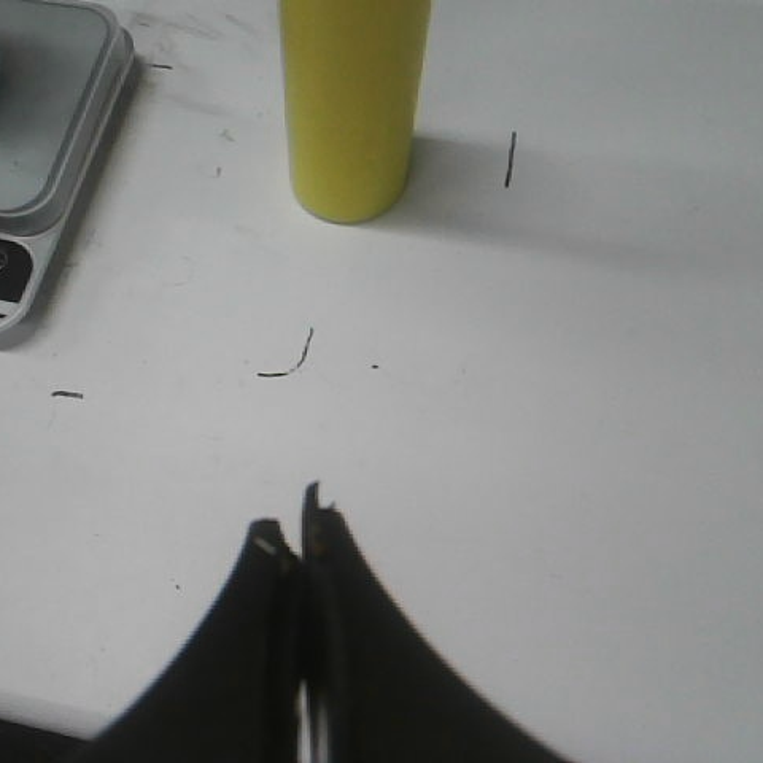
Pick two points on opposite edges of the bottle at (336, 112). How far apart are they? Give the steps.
Real span ≈ 6.0 cm
Edges: (285, 112), (417, 112)
Apparent span = 417 - 285 = 132 px
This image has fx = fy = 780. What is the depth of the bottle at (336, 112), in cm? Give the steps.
Depth = focal length · real span / apparent span = 780 · 6.0 / 132 = 35.5 cm
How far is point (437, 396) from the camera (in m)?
0.367
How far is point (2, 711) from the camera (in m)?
0.317
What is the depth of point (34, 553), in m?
0.344
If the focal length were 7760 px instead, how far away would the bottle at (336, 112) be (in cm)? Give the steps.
Depth = focal length · real span / apparent span = 7760 · 6.0 / 132 = 352.7 cm
